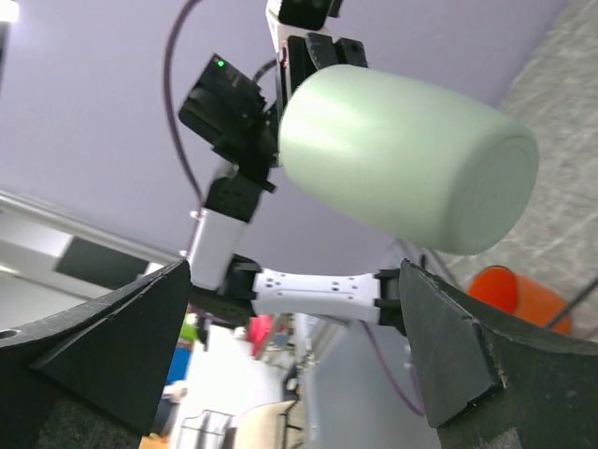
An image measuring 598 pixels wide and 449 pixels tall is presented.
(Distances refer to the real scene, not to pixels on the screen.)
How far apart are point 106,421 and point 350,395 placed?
0.81 m

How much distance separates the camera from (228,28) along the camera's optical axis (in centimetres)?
64.8

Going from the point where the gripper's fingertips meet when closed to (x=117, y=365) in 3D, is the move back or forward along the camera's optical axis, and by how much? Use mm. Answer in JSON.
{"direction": "back", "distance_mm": 57}

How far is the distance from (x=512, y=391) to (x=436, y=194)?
0.237 feet

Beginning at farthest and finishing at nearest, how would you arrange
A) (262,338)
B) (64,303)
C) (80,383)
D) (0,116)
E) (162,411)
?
(64,303), (162,411), (262,338), (0,116), (80,383)

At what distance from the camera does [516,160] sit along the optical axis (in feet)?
0.42

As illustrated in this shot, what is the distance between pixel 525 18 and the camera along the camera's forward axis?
26.25 inches

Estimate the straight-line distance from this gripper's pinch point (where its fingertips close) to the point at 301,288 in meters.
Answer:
0.42

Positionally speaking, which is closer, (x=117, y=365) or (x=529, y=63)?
(x=117, y=365)

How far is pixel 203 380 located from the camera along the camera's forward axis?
8.276 ft

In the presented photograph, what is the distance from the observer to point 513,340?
0.07 m

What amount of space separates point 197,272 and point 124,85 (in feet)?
1.39

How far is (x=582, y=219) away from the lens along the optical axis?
0.47 metres

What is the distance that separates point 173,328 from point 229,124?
24.3 cm

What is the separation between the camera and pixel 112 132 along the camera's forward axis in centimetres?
72.0

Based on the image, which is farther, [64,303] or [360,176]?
[64,303]

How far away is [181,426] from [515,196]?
8.221ft

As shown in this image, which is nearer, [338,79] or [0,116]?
[338,79]

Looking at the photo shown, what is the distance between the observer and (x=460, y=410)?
0.09m

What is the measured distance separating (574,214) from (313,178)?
46.1 cm

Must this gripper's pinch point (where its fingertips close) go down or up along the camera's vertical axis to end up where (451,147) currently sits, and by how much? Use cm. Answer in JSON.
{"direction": "up", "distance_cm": 4.4}

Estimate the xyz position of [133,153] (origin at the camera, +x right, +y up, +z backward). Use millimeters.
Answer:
(-352, 139, -742)

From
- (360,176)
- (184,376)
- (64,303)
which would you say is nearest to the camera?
(360,176)

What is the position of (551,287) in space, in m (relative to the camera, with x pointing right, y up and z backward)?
(0.317, -0.084, -0.469)

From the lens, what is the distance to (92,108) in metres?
0.70

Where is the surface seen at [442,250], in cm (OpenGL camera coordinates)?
(5.3, -1.1, -14.3)

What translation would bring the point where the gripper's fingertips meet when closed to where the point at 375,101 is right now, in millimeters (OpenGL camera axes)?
(34, 69, -2)
